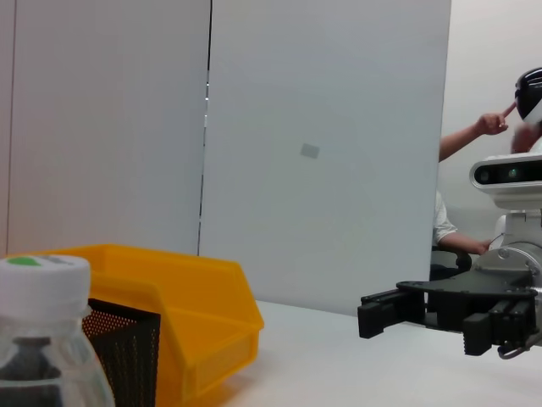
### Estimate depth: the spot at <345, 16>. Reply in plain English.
0.814m from the camera.

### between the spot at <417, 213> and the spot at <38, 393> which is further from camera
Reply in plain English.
The spot at <417, 213> is deeper.

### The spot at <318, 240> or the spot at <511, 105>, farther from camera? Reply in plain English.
The spot at <511, 105>, by depth.

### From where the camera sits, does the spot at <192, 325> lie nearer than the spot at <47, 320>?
No.

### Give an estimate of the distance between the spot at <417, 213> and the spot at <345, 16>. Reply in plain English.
Somewhere around 0.327m.

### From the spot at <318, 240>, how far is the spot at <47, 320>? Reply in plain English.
It comes to 0.694m.

